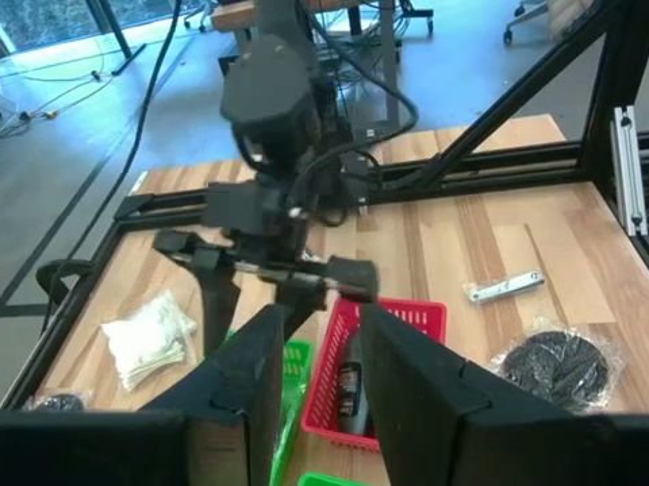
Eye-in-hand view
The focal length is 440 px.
| which nearer point (323, 296) vs point (411, 359) | Point (411, 359) |
| which nearer point (84, 50) vs point (434, 296) | Point (434, 296) |
| which nearer point (296, 201) vs point (285, 26) | Point (296, 201) |
| point (111, 54) camera range | 178 inches |
| real distance point (434, 296) to point (296, 201) | 11 inches |
| range point (323, 296) to point (411, 359) | 10 inches |
